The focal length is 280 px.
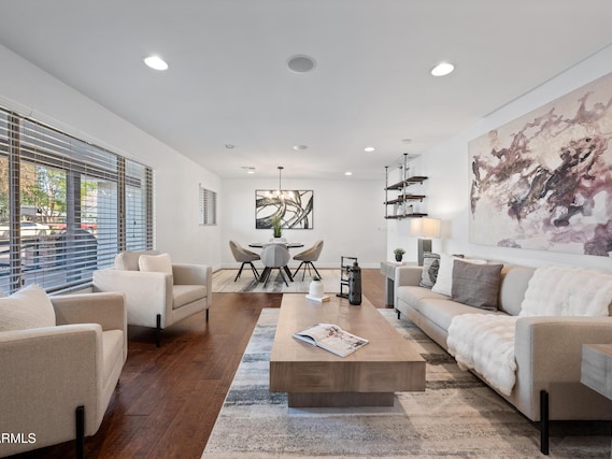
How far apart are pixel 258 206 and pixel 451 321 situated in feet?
18.7

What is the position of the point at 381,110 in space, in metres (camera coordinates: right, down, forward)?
(0.77, -1.23, 2.91)

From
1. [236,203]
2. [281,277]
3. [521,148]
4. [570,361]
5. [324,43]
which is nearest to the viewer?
[570,361]

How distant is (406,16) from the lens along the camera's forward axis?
5.33 feet

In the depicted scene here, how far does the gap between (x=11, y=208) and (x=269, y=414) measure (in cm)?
230

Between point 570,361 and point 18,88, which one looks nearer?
point 570,361

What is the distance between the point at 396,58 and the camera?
2.03m

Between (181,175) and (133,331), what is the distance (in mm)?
2676

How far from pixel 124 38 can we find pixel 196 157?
3.26 metres

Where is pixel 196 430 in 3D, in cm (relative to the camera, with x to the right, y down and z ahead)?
(-61, 111, 156)

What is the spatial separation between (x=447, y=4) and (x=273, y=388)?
225 cm

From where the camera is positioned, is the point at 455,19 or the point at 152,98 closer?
the point at 455,19

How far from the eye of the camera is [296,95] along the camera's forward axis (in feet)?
8.46

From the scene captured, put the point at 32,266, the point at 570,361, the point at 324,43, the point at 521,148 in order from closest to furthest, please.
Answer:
the point at 570,361 < the point at 324,43 < the point at 32,266 < the point at 521,148

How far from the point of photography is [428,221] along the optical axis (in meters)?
3.90

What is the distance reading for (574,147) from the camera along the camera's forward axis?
2.13 metres

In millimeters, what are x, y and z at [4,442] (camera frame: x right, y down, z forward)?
(-1247, 882, 1156)

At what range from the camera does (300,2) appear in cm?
152

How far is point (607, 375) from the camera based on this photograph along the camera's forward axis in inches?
45.5

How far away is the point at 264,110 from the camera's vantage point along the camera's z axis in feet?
9.55

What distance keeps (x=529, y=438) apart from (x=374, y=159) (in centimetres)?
425

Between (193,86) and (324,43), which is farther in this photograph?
(193,86)

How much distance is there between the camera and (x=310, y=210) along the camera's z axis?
726 cm
